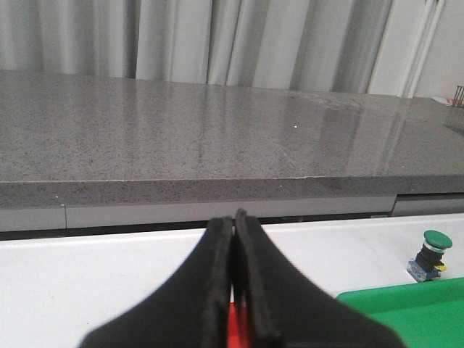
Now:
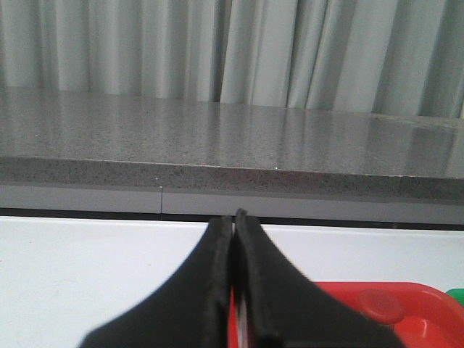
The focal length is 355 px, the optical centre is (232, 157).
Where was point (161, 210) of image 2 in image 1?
[66, 225]
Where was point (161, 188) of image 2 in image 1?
[63, 205]
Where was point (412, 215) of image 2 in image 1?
[315, 209]
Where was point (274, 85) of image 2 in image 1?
[193, 61]
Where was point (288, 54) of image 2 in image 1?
[207, 29]
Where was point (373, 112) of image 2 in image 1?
[290, 89]
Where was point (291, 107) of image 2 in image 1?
[211, 84]
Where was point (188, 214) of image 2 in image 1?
[97, 227]
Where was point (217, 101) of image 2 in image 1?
[132, 77]
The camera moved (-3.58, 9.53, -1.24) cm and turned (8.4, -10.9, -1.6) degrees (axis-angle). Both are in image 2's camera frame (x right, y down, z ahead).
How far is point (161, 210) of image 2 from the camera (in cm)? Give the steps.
Same point in image 1: (66, 225)
Lens distortion: small
With the camera's turn undone = (66, 225) rotated by (-8.4, 10.9, 1.6) degrees = (136, 271)
Disparity in y = 271 - 210 = 61 px
Pixels from centre = 271 - 157 = 114 px
Depth = (focal length · move down - pixels from centre · move ahead) / disparity = (355 · 9.53 - 114 · (-1.24)) / 61 = (3383.15 - (-141.36)) / 61 = 3524.51 / 61 = 57.8 cm
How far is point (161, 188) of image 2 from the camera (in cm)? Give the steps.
Same point in image 1: (63, 205)
Lens distortion: small
With the camera's turn undone = (63, 205) rotated by (-8.4, 10.9, 1.6) degrees = (134, 251)
Disparity in y = 251 - 188 = 63 px
Pixels from centre = 251 - 157 = 94 px
Depth = (focal length · move down - pixels from centre · move ahead) / disparity = (355 · 9.53 - 94 · (-1.24)) / 63 = (3383.15 - (-116.56)) / 63 = 3499.71 / 63 = 55.6 cm
